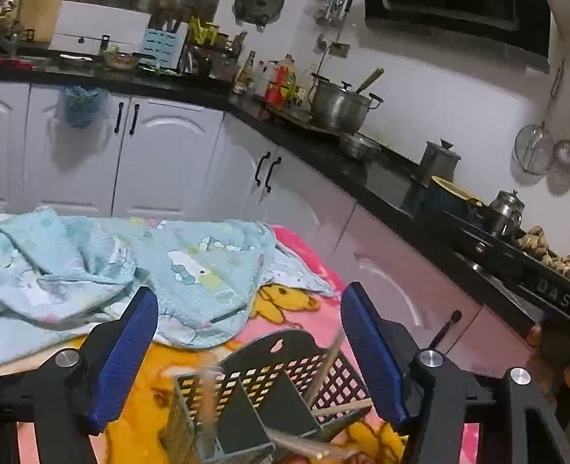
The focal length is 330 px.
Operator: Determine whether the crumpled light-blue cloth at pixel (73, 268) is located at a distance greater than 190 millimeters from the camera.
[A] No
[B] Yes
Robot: [B] Yes
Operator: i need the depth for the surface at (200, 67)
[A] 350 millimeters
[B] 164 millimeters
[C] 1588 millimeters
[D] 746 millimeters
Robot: [C] 1588 millimeters
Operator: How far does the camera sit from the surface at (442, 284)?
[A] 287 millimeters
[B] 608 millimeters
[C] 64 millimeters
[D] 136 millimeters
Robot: [B] 608 millimeters
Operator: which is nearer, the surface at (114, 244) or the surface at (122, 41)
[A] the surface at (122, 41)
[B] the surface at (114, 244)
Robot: [B] the surface at (114, 244)
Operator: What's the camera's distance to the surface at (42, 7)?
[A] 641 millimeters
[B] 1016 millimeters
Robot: [B] 1016 millimeters
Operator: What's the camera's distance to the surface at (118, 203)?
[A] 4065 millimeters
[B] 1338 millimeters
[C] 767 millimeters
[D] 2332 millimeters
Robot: [B] 1338 millimeters
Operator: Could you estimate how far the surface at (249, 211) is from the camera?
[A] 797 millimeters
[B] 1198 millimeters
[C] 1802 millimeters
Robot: [B] 1198 millimeters
